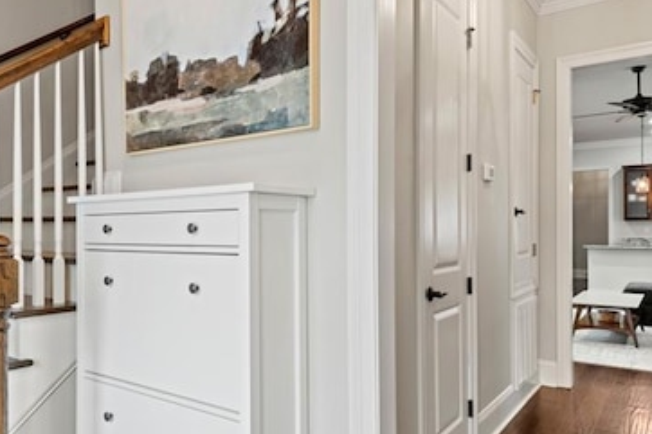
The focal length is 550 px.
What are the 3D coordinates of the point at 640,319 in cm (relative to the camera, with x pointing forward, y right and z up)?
(685, 362, -122)

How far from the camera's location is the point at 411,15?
2.32 metres

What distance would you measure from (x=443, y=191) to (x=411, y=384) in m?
0.91

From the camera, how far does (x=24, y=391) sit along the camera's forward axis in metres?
1.81

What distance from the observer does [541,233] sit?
4.38 metres

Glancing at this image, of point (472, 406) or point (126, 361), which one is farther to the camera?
point (472, 406)

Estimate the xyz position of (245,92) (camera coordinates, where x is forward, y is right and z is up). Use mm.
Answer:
(1855, -276, 414)

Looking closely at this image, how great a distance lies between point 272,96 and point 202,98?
0.33 metres

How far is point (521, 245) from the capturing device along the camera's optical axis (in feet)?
12.9

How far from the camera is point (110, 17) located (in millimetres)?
2315

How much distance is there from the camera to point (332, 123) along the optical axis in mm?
1673

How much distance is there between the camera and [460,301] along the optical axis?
279 centimetres

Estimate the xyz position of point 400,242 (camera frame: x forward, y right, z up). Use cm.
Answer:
(213, 27, -10)

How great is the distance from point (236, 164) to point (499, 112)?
218 cm

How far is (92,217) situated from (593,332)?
6.15 meters

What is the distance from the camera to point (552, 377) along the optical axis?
168 inches

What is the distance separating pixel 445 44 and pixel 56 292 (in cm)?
206

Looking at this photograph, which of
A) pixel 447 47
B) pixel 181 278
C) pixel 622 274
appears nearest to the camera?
pixel 181 278

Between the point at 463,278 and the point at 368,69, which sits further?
the point at 463,278

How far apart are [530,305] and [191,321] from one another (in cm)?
313

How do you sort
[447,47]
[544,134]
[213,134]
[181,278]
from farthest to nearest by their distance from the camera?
[544,134] > [447,47] > [213,134] > [181,278]

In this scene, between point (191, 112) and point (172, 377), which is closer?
point (172, 377)

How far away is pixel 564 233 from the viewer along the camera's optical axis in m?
4.34
